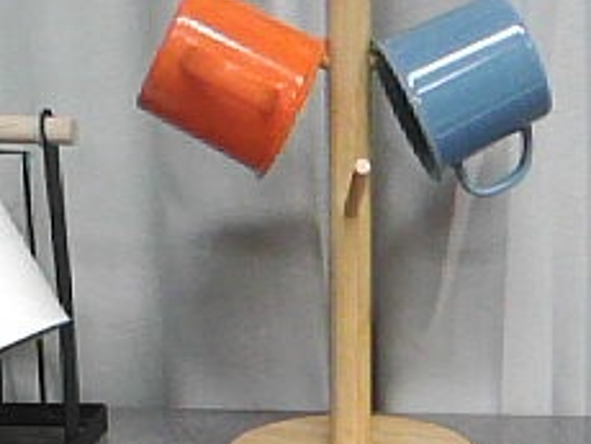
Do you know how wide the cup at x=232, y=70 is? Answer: 2.7 inches
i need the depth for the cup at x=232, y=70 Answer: 23.4 inches
